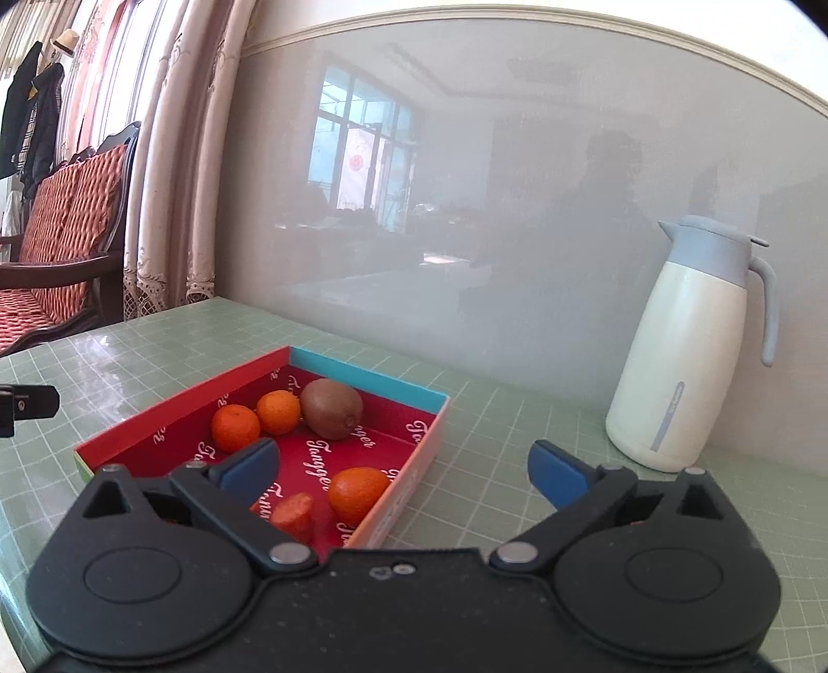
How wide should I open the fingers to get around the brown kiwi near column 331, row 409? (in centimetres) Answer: It's about 6 cm across.
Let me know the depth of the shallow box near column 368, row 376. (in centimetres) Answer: Around 35 cm.
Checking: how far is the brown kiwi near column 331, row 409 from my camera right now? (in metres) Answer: Depth: 0.32 m.
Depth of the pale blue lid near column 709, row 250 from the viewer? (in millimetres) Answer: 280 mm, roughly.
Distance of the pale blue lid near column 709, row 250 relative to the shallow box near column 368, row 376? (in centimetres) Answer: About 36 cm apart.
